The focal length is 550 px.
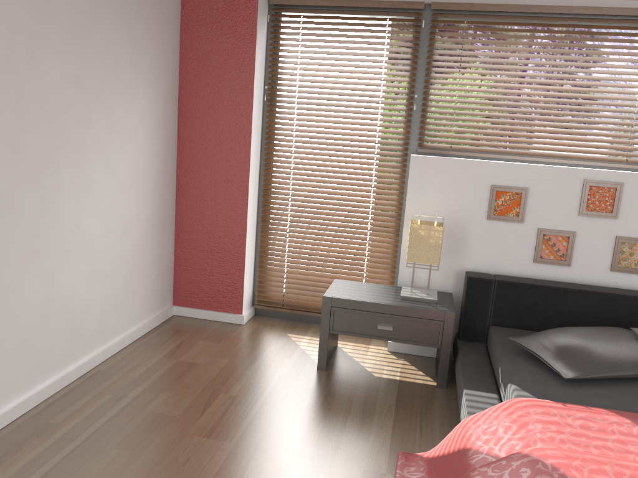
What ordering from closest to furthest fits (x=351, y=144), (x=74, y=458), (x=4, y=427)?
(x=74, y=458) < (x=4, y=427) < (x=351, y=144)

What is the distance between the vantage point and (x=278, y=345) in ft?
11.0

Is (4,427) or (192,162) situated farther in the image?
(192,162)

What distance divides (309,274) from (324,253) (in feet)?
0.58

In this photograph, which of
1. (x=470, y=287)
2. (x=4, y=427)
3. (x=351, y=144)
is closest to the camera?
(x=4, y=427)

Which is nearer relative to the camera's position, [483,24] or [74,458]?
[74,458]

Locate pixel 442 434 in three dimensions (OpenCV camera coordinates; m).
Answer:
(0.55, 0.87, 2.47)

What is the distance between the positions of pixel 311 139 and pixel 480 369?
1.80 meters

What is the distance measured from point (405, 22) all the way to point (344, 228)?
133cm

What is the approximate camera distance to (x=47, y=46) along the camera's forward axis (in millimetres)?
2306

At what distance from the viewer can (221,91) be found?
11.3 ft

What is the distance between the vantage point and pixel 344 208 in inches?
143

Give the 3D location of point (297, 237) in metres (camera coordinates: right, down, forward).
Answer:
(-0.14, -0.01, 3.70)

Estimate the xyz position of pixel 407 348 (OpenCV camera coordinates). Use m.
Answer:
(0.54, 0.67, 3.37)

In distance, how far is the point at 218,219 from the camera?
11.8 ft

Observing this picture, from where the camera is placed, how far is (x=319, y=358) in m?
3.04

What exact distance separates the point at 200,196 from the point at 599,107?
249 centimetres

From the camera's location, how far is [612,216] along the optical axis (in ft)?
9.95

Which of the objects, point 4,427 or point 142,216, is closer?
point 4,427

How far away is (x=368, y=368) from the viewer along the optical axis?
3.13 meters

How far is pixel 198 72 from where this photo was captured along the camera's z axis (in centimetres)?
347

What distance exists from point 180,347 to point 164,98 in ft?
4.91

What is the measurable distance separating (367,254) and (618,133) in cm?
165
